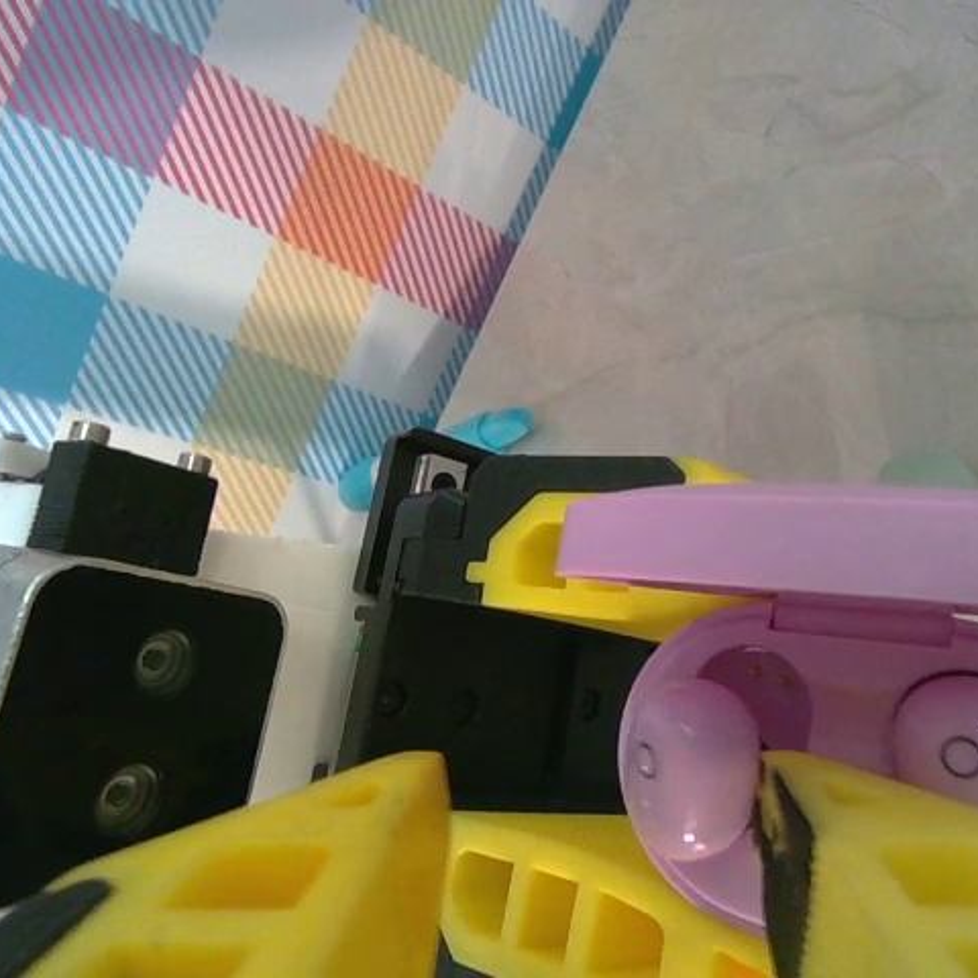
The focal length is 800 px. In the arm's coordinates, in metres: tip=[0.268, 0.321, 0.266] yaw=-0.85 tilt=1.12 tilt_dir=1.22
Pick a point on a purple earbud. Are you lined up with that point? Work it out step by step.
Purple earbud: pixel (691, 758)
Spot straight below the gripper: (630, 796)
Gap right in the picture: about 0.010 m
Gap up in the picture: about 0.003 m
Picture right, in the arm's axes = (cos(yaw), sin(yaw)) = (cos(-0.85), sin(-0.85)) = (0.660, -0.751)
Picture up, in the arm's axes = (-sin(yaw), cos(yaw)) = (0.751, 0.660)
Move = gap right * picture right + gap up * picture up = 0.010 * (0.660, -0.751) + 0.003 * (0.751, 0.660) = (0.009, -0.006) m
Target = tip + move = (0.268, 0.321) + (0.009, -0.006) = (0.277, 0.315) m
Distance to move = sqrt(0.009^2 + (-0.006)^2) = 0.011 m
Lined up (within 0.02 m)? 0.011 < 0.02, so yes
